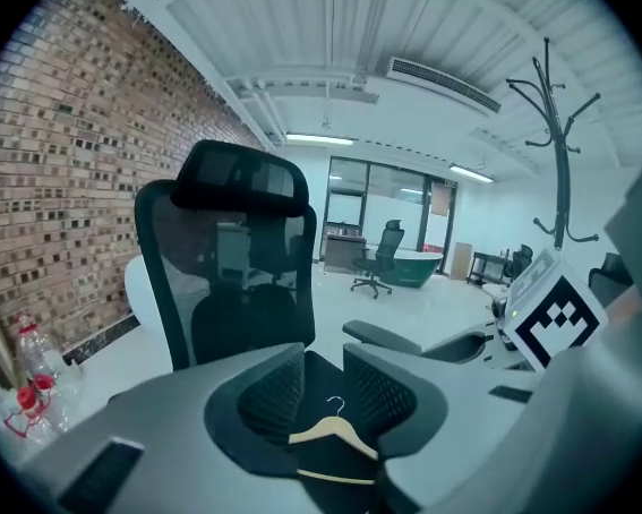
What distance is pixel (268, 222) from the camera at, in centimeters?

about 57.5 centimeters

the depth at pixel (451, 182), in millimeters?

about 5565 millimeters

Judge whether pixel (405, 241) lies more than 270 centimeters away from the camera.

yes

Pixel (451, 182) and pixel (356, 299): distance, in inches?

about 250.2 inches

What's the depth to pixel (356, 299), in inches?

about 126.3 inches

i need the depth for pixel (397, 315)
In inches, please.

about 106.5 inches

